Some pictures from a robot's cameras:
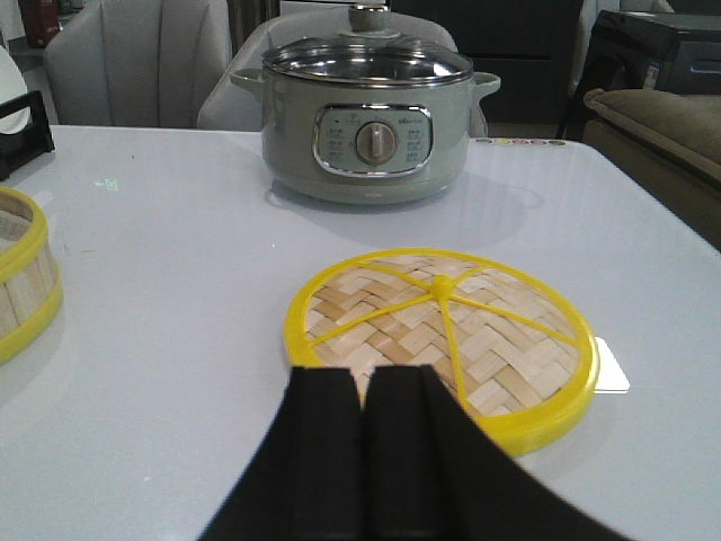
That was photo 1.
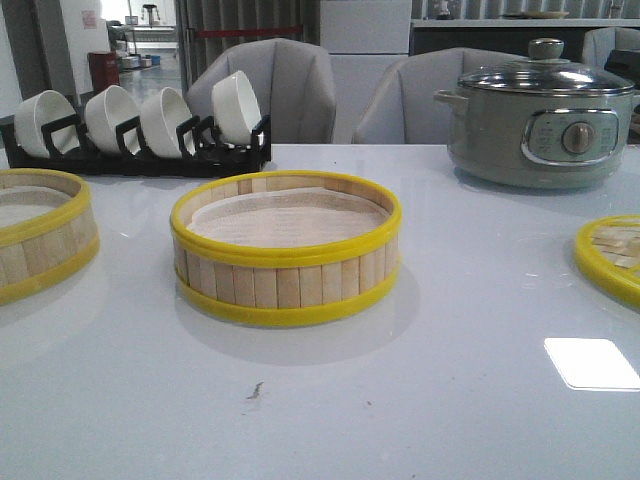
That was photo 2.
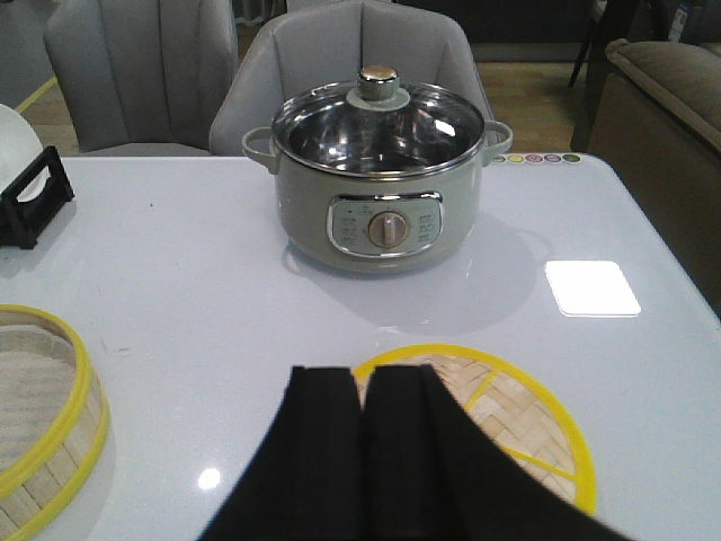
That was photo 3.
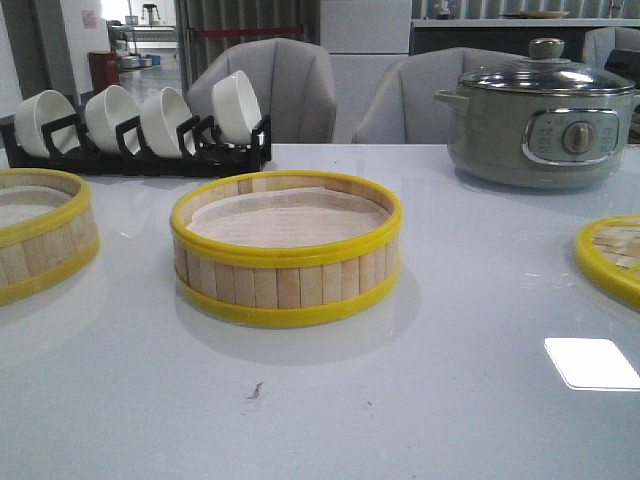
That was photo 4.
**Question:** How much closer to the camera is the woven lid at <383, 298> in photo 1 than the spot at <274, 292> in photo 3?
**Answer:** 222 mm.

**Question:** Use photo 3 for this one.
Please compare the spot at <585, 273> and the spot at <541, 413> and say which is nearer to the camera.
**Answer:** The spot at <541, 413>.

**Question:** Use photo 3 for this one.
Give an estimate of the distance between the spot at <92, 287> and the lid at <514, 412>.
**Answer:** 465 mm.

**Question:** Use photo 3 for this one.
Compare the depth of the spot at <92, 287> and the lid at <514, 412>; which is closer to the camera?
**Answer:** The lid at <514, 412>.

